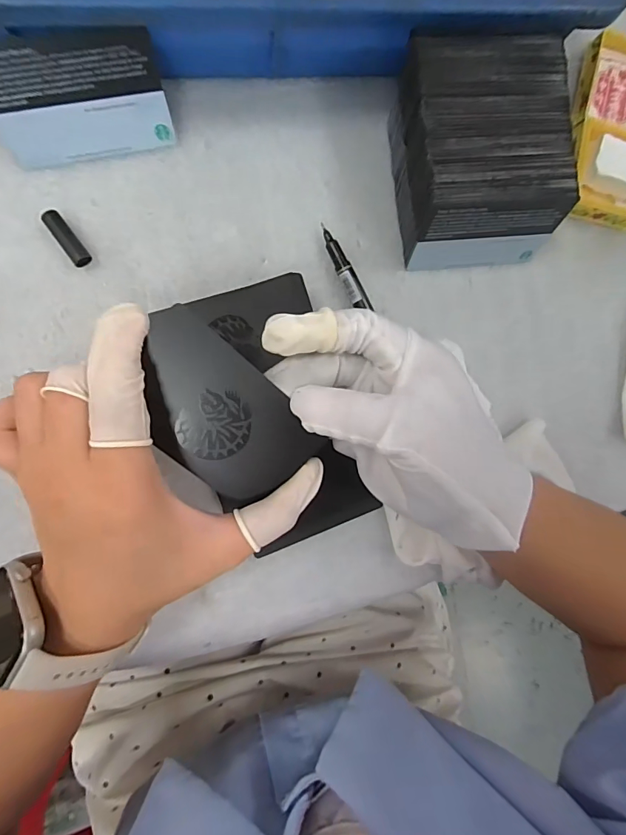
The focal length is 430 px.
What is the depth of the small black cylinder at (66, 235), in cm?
23.8
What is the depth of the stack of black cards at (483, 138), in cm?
24.9
